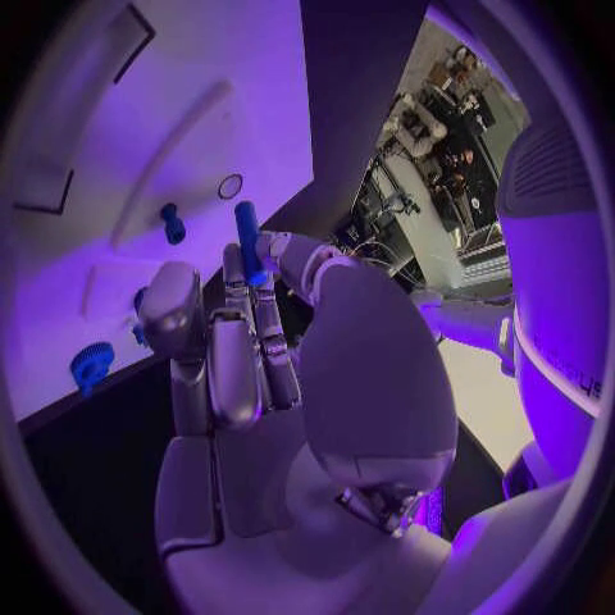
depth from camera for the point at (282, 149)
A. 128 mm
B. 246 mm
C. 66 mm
A. 128 mm
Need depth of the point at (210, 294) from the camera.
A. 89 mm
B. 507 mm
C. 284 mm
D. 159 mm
C. 284 mm
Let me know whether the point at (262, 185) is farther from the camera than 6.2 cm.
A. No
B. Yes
B. Yes
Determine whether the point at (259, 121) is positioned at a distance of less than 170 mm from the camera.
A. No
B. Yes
B. Yes
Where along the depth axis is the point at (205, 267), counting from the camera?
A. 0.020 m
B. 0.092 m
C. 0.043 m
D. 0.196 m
D. 0.196 m
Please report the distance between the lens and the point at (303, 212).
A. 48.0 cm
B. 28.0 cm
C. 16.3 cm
B. 28.0 cm
